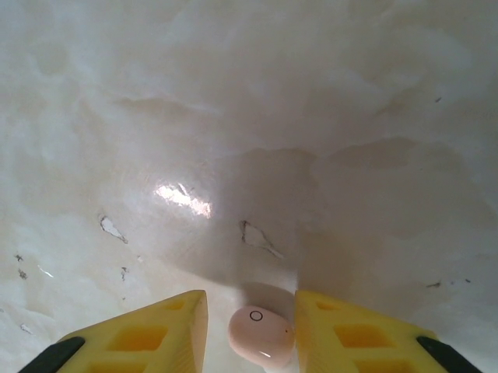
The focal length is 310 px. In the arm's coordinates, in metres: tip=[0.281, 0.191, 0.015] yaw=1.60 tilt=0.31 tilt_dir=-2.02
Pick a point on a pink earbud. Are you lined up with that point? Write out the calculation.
Pink earbud: pixel (261, 335)
Where the gripper would land: (256, 291)
Error right in the picture ≈ 0.004 m
Error up in the picture ≈ -0.008 m
Picture right, in the arm's axes = (cos(yaw), sin(yaw)) = (cos(1.60), sin(1.60)) = (-0.029, 1.000)
Picture up, in the arm's axes = (-sin(yaw), cos(yaw)) = (-1.000, -0.029)
Move = error right * picture right + error up * picture up = 0.004 * (-0.029, 1.000) + (-0.008) * (-1.000, -0.029) = (0.008, 0.004) m
Target = tip + move = (0.281, 0.191) + (0.008, 0.004) = (0.289, 0.195) m
Length of the move = sqrt(0.008^2 + 0.004^2) = 0.009 m
Lined up (within 0.02 m)? 0.009 < 0.02, so yes
